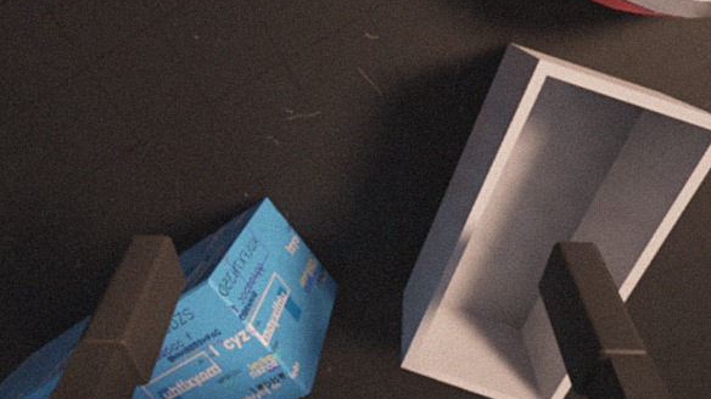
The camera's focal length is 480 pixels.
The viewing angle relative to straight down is 25 deg.
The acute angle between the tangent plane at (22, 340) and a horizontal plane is 0 deg.
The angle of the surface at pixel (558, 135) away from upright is 90 deg.
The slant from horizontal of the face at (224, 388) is 0 deg.
